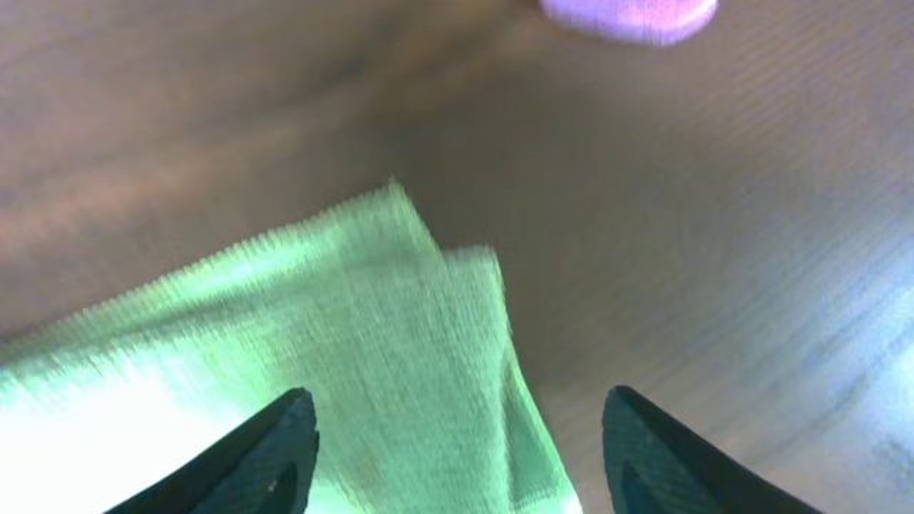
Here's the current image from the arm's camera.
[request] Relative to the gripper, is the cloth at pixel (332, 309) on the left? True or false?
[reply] True
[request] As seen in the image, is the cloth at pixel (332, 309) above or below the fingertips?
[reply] Above
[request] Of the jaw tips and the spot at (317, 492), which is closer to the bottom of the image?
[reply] The spot at (317, 492)
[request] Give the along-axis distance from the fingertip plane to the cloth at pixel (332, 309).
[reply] About 5.4 cm
